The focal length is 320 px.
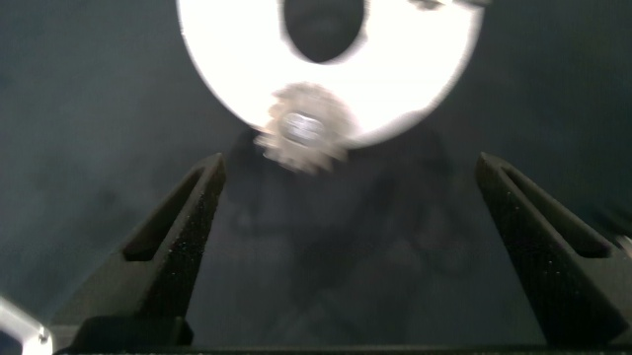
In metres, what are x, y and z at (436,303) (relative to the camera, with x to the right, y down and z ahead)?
(0.078, 0.084, 0.213)

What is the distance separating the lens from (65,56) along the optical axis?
0.17 metres

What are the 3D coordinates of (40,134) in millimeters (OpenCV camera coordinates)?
(-165, -26, 188)

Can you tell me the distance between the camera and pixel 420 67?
159 millimetres

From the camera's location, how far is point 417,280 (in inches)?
8.18

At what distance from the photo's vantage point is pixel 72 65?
174 millimetres

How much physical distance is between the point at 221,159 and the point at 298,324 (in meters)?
0.15

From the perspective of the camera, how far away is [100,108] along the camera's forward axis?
181 mm

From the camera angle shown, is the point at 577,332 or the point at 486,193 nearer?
the point at 577,332

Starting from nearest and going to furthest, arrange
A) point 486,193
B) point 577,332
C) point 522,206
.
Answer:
point 577,332 → point 522,206 → point 486,193

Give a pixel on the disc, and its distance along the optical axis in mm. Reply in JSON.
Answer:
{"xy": [227, 59], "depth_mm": 162}

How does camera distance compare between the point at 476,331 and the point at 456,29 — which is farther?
the point at 476,331

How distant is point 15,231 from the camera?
0.692 ft

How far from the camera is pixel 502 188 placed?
105 mm

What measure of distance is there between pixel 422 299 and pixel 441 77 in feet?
0.47

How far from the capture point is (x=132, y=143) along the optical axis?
18.6 centimetres

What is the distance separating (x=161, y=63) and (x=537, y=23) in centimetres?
19.2
